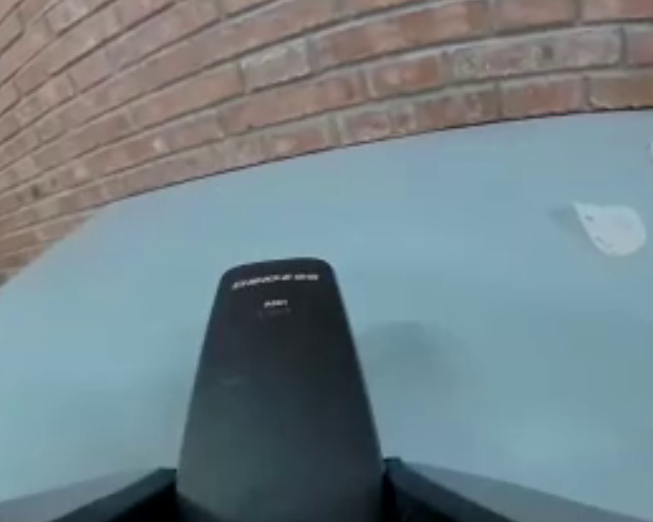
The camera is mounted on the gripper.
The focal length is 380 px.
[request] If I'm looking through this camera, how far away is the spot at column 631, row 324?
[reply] 6.8 inches, roughly.
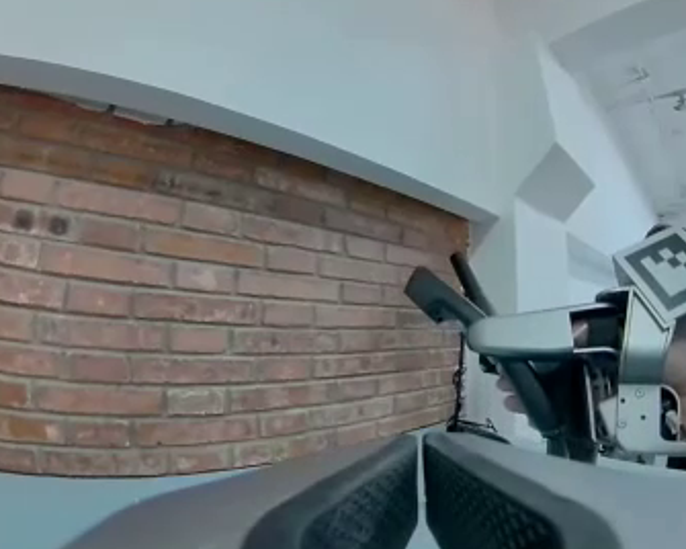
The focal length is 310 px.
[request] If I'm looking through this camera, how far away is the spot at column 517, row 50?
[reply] 35.0 inches, roughly.
